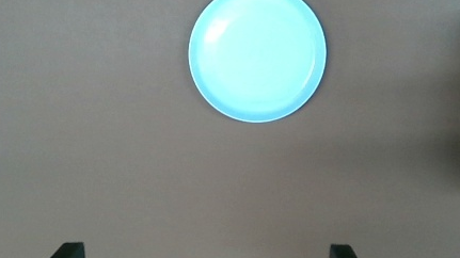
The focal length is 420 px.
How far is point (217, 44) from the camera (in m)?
0.570
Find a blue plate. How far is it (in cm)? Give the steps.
Position in the image: (256, 43)
Edges: (208, 102), (306, 4)
Apparent span = sqrt((306 - 208)^2 + (102 - 4)^2) = 139 px
Physical span: about 18.5 cm
Distance from the camera = focal length * physical span / apparent span = 420 * 18.5 / 139 = 55.9 cm
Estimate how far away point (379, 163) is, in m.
0.585
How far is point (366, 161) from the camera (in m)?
0.586
